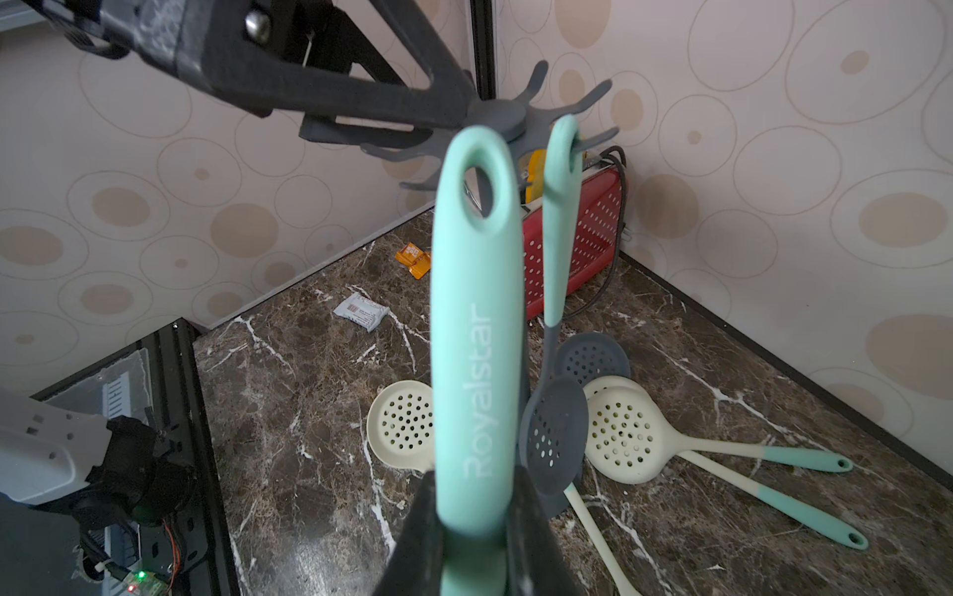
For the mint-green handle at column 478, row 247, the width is 2.0 centimetres.
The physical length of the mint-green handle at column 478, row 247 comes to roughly 9.0 centimetres.
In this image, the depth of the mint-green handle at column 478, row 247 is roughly 6.9 centimetres.
